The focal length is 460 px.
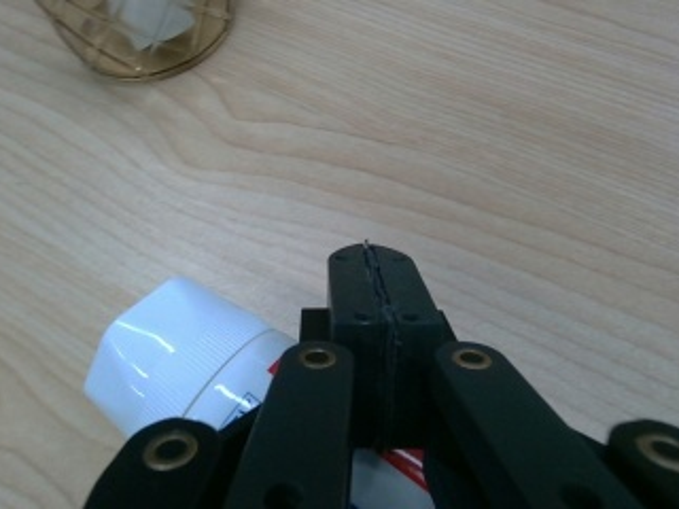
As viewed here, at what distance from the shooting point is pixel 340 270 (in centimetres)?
9.4

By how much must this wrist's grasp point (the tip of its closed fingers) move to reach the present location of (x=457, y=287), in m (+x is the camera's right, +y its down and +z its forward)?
(0.027, 0.003, 0.020)

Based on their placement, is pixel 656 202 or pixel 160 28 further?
pixel 160 28

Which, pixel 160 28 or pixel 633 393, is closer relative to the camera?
pixel 633 393

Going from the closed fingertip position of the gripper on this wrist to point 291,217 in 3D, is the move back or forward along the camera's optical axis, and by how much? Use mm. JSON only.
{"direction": "forward", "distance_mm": 34}

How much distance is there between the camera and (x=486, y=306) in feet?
0.42

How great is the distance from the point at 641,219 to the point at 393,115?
3.29 inches

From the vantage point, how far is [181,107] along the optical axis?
0.17m

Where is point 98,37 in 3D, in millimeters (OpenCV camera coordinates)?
(-87, -79, 164)

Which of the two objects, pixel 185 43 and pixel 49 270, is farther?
pixel 185 43

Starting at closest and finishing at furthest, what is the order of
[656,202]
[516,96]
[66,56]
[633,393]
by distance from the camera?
[633,393], [656,202], [516,96], [66,56]

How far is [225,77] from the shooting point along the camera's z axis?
0.18 meters

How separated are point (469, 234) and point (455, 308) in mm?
24

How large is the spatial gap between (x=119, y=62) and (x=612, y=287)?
185 mm

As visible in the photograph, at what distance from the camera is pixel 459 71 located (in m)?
0.17

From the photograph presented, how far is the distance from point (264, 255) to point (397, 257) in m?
0.06

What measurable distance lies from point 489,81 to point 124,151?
0.438 ft

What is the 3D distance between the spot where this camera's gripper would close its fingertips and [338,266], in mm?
18

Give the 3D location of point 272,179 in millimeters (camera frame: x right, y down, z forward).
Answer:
(-22, -25, 154)

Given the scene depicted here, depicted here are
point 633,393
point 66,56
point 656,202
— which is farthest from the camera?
point 66,56

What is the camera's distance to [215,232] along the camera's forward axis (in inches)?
5.78

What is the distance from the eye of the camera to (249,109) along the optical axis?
0.17m

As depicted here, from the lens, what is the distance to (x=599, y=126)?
153 mm

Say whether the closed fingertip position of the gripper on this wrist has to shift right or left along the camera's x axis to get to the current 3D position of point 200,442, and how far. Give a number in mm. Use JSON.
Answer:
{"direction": "left", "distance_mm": 23}

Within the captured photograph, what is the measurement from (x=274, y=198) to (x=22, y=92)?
0.12 m

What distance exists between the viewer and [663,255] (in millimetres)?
132

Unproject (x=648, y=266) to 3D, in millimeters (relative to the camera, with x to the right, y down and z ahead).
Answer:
(87, 3, 131)
